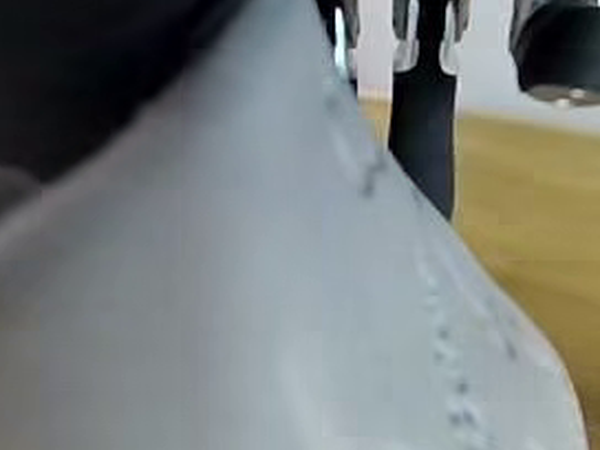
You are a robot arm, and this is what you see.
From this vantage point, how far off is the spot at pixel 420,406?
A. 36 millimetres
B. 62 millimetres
B. 62 millimetres

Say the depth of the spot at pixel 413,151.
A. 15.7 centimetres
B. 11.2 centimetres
B. 11.2 centimetres

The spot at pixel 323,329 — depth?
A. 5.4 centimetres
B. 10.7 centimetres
A. 5.4 centimetres

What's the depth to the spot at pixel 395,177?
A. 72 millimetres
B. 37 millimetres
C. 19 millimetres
A. 72 millimetres

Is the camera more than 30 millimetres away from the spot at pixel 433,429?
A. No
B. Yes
B. Yes

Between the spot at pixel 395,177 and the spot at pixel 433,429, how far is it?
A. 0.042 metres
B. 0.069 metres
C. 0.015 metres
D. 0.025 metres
D. 0.025 metres

